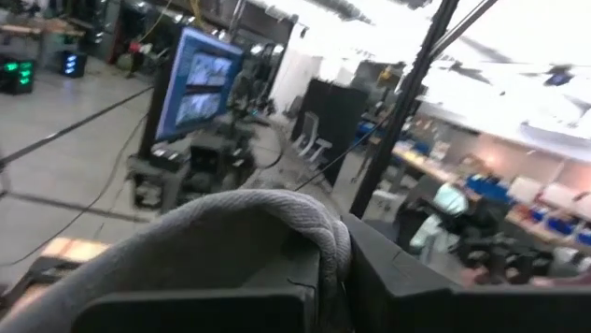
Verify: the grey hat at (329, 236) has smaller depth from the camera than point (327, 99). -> yes
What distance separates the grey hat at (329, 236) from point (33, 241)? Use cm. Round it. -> 253cm
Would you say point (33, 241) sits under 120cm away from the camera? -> no
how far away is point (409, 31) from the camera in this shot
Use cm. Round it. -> 459cm
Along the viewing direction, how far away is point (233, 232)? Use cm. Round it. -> 9cm
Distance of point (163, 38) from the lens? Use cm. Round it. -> 575cm
